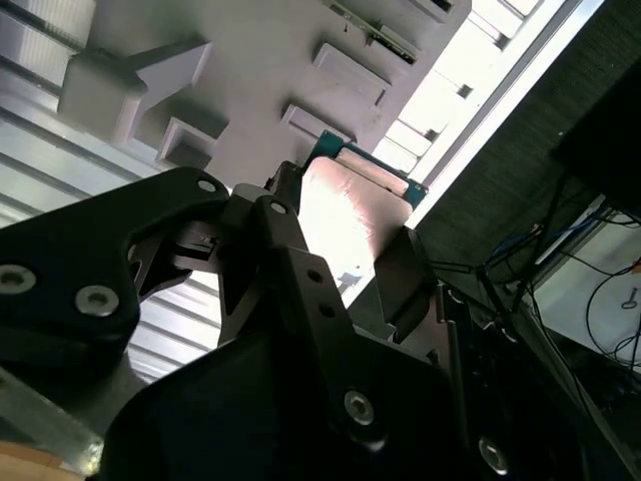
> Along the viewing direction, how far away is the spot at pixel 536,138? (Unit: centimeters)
Around 115 cm.
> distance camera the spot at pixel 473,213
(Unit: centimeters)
129 cm or so.
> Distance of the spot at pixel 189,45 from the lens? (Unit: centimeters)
Approximately 25 cm.
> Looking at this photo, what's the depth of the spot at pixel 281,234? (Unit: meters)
Around 0.10 m.
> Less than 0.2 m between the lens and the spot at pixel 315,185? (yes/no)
yes
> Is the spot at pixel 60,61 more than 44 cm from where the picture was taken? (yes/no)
no
